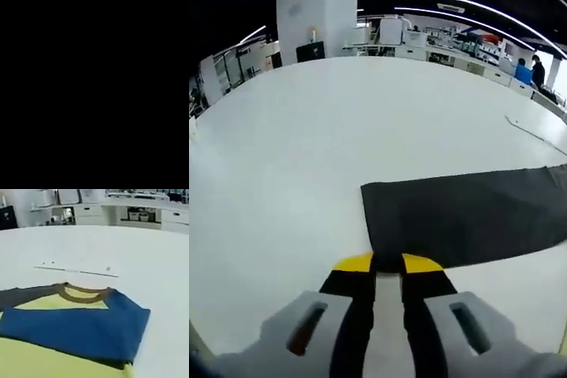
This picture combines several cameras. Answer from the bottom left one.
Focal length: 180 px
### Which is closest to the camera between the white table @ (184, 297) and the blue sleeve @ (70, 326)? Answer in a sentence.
From the camera's viewpoint, the closer of the white table @ (184, 297) and the blue sleeve @ (70, 326) is the blue sleeve.

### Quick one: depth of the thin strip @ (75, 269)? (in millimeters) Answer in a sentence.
Measured from the camera, the thin strip @ (75, 269) is 576 mm away.

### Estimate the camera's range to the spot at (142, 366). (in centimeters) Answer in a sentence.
Along the camera's viewing axis, the spot at (142, 366) is 27.1 cm out.

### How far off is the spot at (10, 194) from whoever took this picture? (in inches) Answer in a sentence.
Seen from the camera, the spot at (10, 194) lies at a depth of 94.4 in.

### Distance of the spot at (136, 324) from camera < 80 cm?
yes

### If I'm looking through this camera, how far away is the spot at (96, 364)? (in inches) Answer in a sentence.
The spot at (96, 364) appears at a camera distance of 10.9 in.

